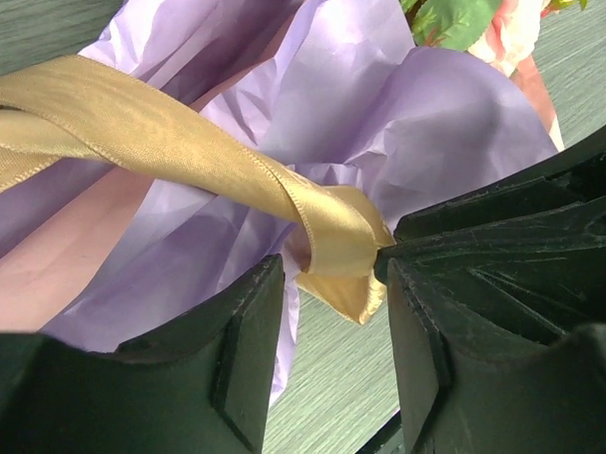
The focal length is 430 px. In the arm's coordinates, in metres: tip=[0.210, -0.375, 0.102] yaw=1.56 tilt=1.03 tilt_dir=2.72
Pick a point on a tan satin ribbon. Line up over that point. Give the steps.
Tan satin ribbon: at (66, 109)
Going straight down, the gripper lands at: (330, 268)
Error right in the image ≈ -0.079 m
Error up in the image ≈ 0.041 m
Image right, in the arm's axes = (cos(yaw), sin(yaw)) = (cos(1.56), sin(1.56)) = (0.011, 1.000)
Image up, in the arm's axes = (-sin(yaw), cos(yaw)) = (-1.000, 0.011)
Move = error right × image right + error up × image up = -0.079 × (0.011, 1.000) + 0.041 × (-1.000, 0.011) = (-0.042, -0.079) m
Target = tip + move = (0.210, -0.375) + (-0.042, -0.079) = (0.168, -0.454) m
Distance to move = √((-0.042)² + (-0.079)²) = 0.089 m
Lined up to begin with (within 0.02 m)? 0.089 ≥ 0.02, so no
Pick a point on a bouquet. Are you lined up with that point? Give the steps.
Bouquet: at (78, 246)
Going straight down, the gripper lands at: (330, 268)
Error right in the image ≈ -0.075 m
Error up in the image ≈ 0.008 m
Image right, in the arm's axes = (cos(yaw), sin(yaw)) = (cos(1.56), sin(1.56)) = (0.011, 1.000)
Image up, in the arm's axes = (-sin(yaw), cos(yaw)) = (-1.000, 0.011)
Move = error right × image right + error up × image up = -0.075 × (0.011, 1.000) + 0.008 × (-1.000, 0.011) = (-0.009, -0.075) m
Target = tip + move = (0.210, -0.375) + (-0.009, -0.075) = (0.201, -0.450) m
Distance to move = √((-0.009)² + (-0.075)²) = 0.076 m
Lined up (within 0.02 m)? 0.076 ≥ 0.02, so no
